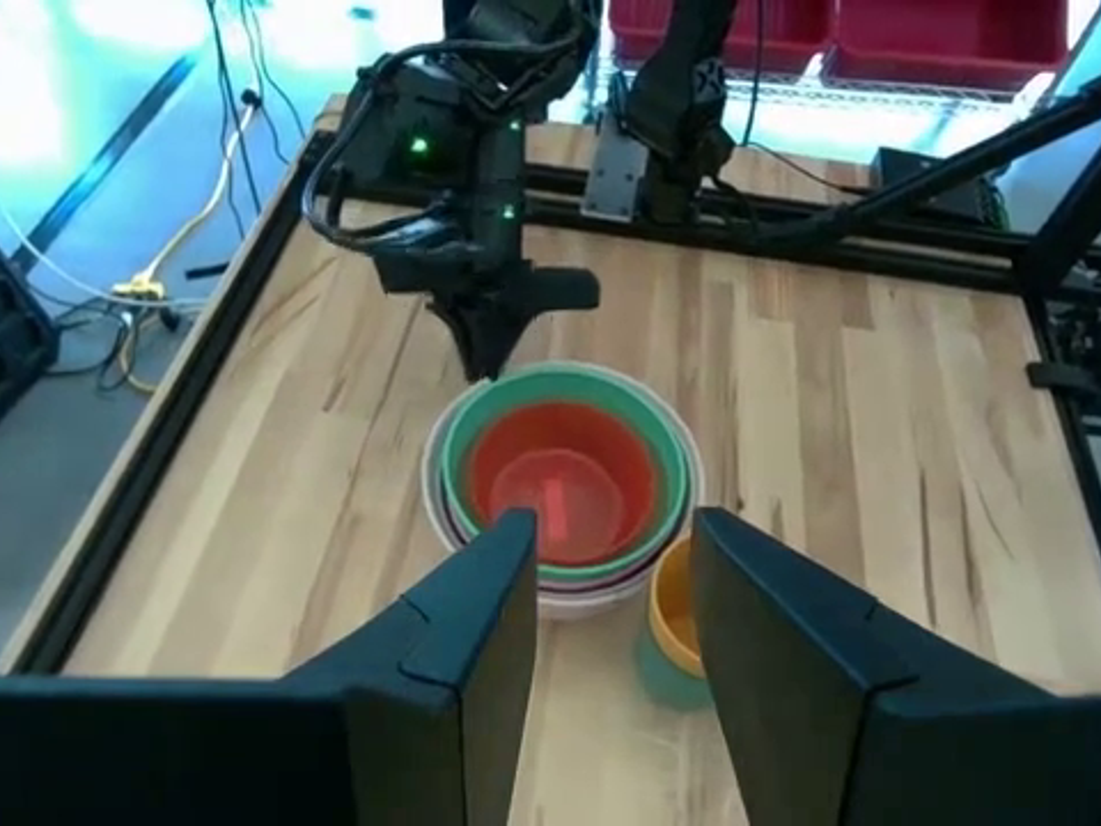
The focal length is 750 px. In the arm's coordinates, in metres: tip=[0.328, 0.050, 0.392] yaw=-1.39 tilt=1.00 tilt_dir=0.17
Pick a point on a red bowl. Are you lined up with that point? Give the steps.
Red bowl: pixel (563, 462)
Where the gripper would land, going straight down: below the image
Gap right in the image ≈ 0.008 m
Gap up in the image ≈ 0.244 m
Image right, in the arm's axes = (cos(yaw), sin(yaw)) = (cos(-1.39), sin(-1.39)) = (0.180, -0.984)
Image up, in the arm's axes = (-sin(yaw), cos(yaw)) = (0.984, 0.180)
Move = gap right × image right + gap up × image up = 0.008 × (0.180, -0.984) + 0.244 × (0.984, 0.180) = (0.242, 0.036) m
Goal = tip + move = (0.328, 0.050) + (0.242, 0.036) = (0.570, 0.086) m
Length of the move = √(0.242² + 0.036²) = 0.245 m
Lined up (within 0.02 m)? 0.245 ≥ 0.02, so no
